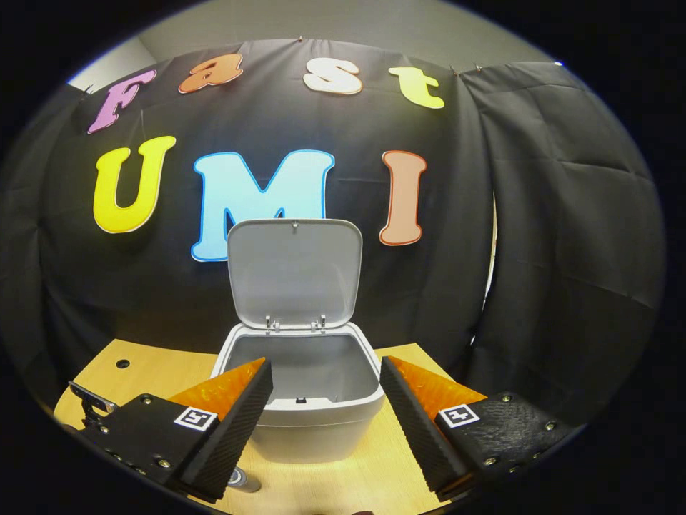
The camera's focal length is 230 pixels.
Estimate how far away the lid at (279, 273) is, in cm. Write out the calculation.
Actual size ≈ 18.3 cm
Opposite edges: (229, 273), (359, 274)
Size in the image = √((359 − 229)² + (274 − 273)²) = 130 px
Depth = focal length × actual size / size in the image = 230 × 18.3 / 130 = 32.4 cm
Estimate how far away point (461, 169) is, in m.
0.585
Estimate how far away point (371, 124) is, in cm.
51.1
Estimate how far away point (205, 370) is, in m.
0.519
